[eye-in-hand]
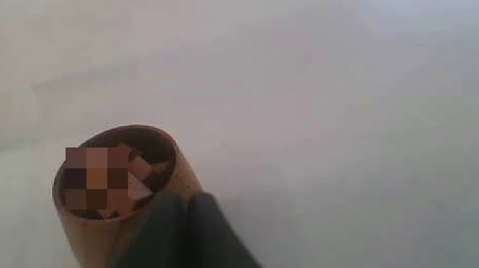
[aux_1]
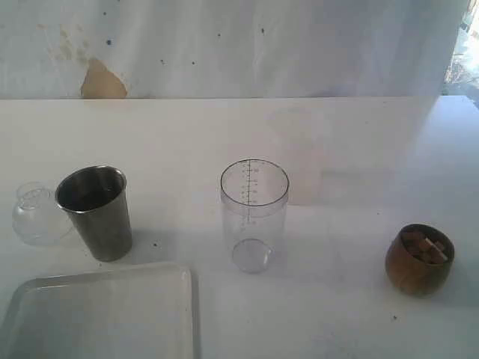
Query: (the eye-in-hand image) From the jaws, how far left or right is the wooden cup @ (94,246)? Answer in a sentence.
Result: Compared with the fingertips, the wooden cup @ (94,246) sits off to the side by 3.9 cm left.
